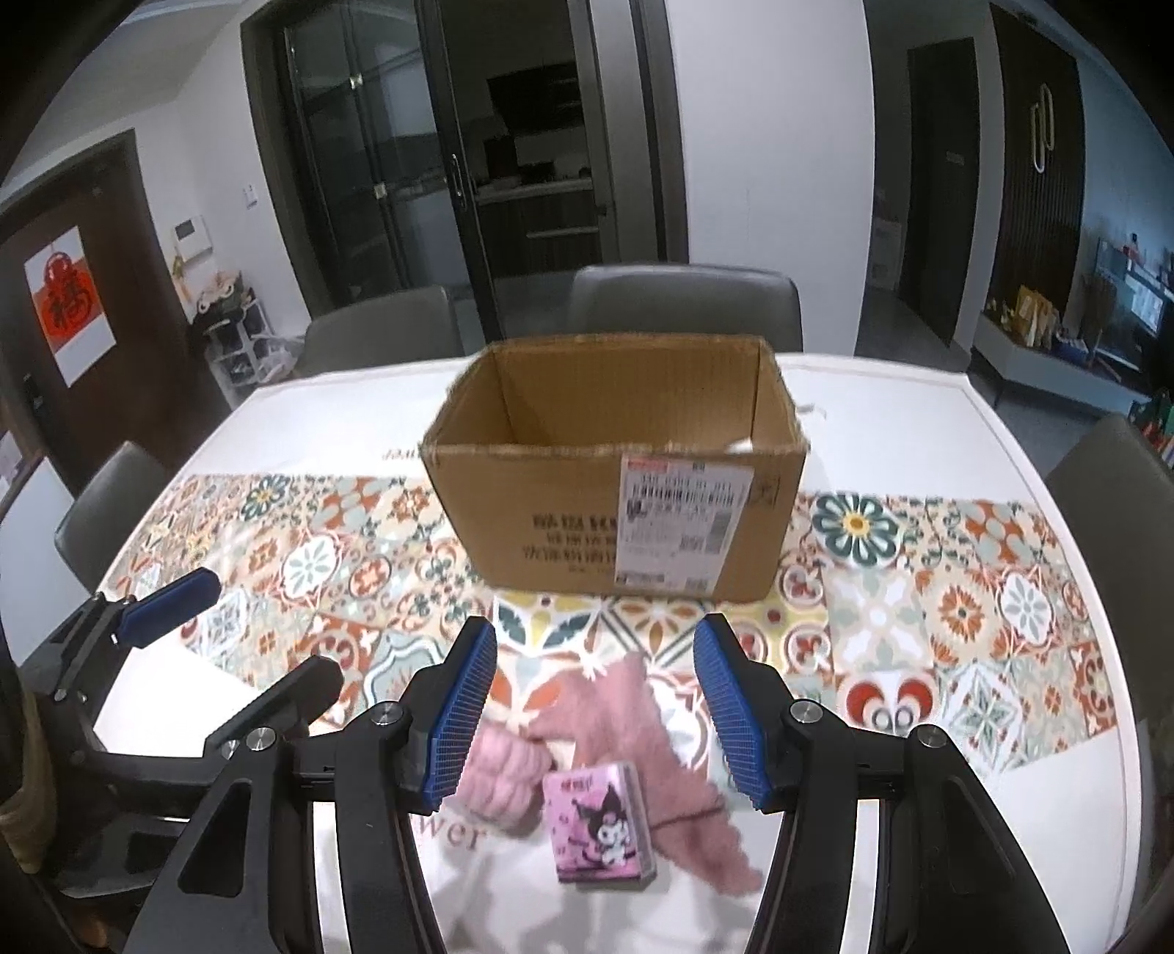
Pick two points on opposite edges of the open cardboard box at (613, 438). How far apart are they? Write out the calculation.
Physical span ≈ 20.5 cm
Edge pixels: (608, 595), (618, 334)
Span in pixels = √((618 - 608)² + (595 - 334)²) = 261 px
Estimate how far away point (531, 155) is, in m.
2.75
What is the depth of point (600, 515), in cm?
27.8
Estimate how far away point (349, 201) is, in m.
1.29
